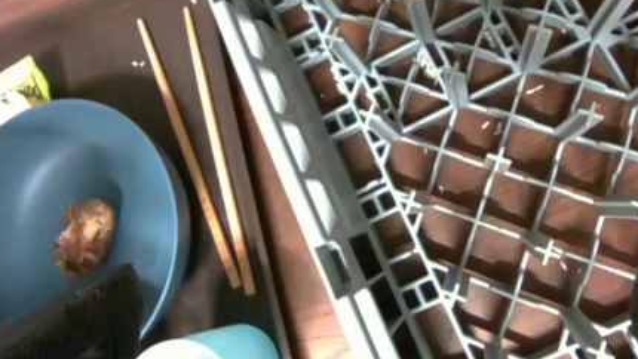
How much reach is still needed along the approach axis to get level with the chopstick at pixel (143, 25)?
33.5 cm forward.
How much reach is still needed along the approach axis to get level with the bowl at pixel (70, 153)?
27.2 cm forward.
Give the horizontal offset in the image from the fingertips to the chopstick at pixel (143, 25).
Roughly 21.1 cm left for the chopstick at pixel (143, 25).
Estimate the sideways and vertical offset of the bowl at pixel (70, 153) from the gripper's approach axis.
The in-plane displacement from the gripper axis to the bowl at pixel (70, 153) amounts to 26.0 cm left and 11.1 cm down.
